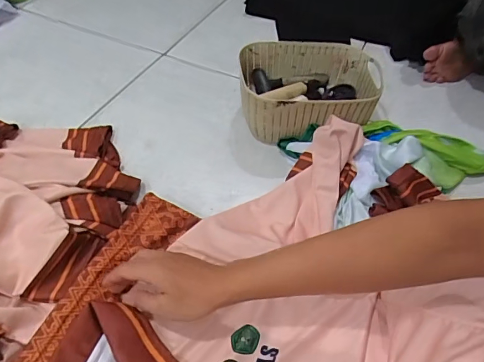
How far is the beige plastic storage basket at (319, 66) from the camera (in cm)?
78.1
